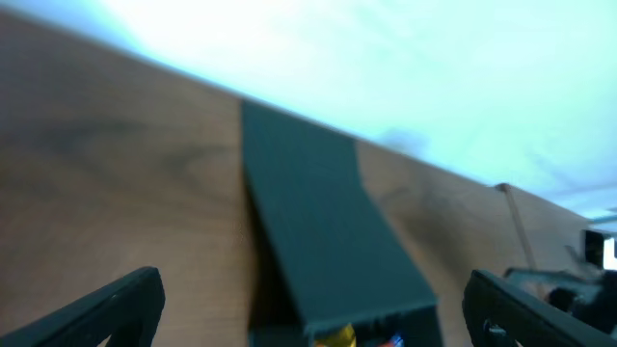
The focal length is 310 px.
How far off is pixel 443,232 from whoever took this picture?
about 24 in
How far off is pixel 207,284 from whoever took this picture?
about 11 in
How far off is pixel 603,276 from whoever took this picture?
about 13 in
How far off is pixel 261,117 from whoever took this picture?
about 15 in
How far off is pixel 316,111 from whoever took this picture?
about 17 in
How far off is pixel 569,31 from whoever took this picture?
about 16 in
